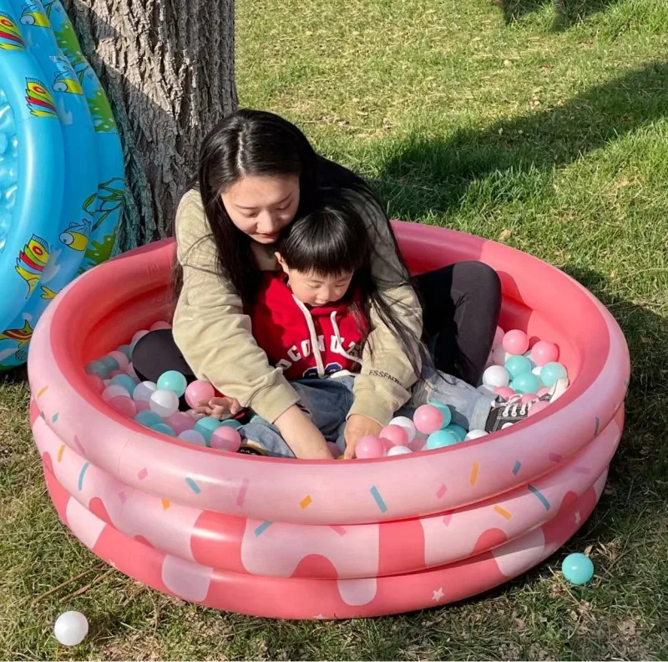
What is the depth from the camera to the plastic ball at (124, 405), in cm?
268.8
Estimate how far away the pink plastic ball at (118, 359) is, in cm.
302.3
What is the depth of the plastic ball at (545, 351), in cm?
297.7
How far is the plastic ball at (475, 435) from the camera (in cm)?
252.3
